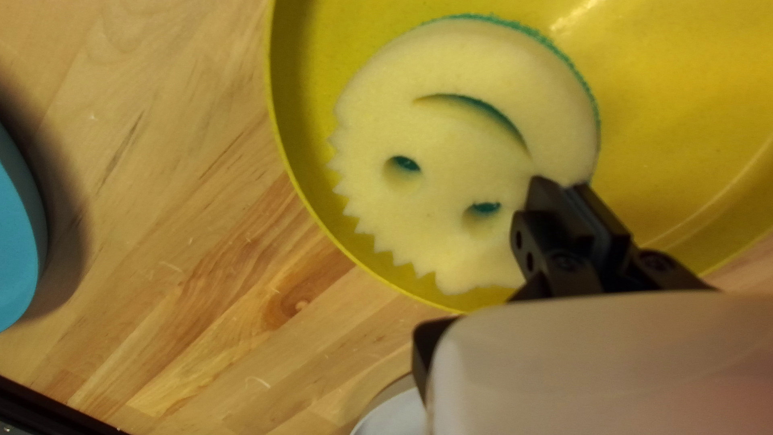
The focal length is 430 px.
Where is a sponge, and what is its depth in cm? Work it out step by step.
Position in the image: (468, 117)
Edge pixels: (353, 76), (527, 187)
Span in pixels = sqrt((527 - 353)^2 + (187 - 76)^2) = 206 px
Real span ≈ 7.0 cm
Depth = focal length * real span / span in pixels = 430 * 7.0 / 206 = 14.6 cm
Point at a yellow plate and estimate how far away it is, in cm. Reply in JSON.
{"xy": [672, 58], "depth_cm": 18.5}
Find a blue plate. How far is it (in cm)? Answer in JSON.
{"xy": [22, 218], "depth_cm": 24.3}
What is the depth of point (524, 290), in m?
0.108
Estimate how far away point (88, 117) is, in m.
0.215
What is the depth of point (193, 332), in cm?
30.0
